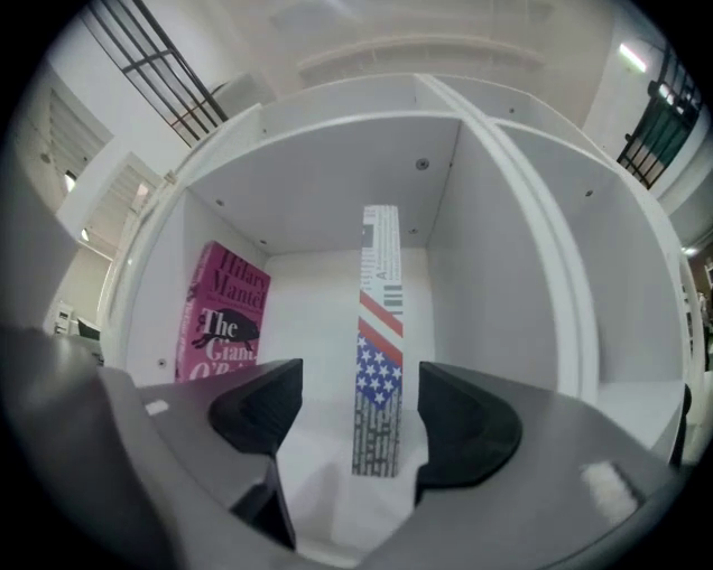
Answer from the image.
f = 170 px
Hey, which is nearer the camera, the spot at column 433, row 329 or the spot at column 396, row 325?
spot at column 396, row 325
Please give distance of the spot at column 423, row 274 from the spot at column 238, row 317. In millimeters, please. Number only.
362
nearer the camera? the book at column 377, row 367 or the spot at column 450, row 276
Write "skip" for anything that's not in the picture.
book at column 377, row 367
